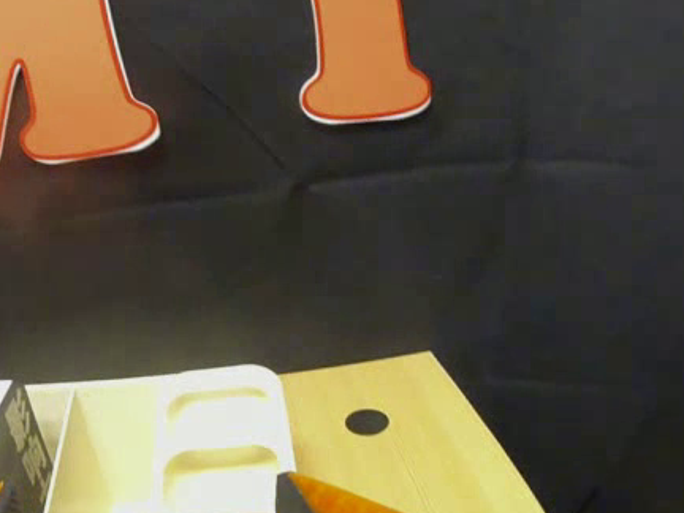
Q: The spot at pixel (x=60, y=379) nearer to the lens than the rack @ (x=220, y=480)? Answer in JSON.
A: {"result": false}
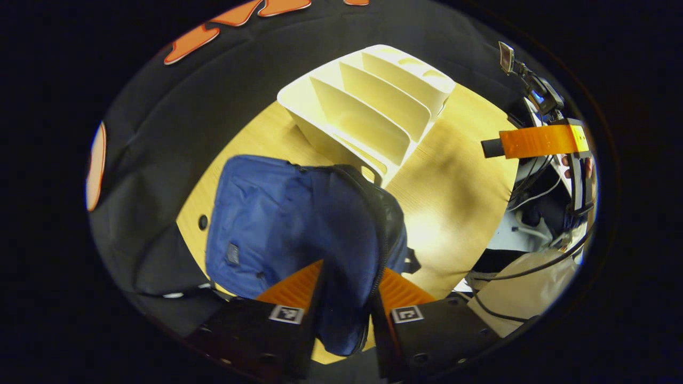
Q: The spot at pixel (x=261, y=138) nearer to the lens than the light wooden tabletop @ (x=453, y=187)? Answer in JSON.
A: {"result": false}
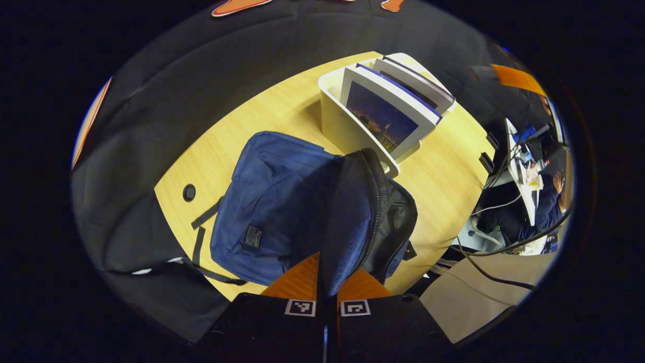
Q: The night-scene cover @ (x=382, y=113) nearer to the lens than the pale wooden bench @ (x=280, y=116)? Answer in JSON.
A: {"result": true}
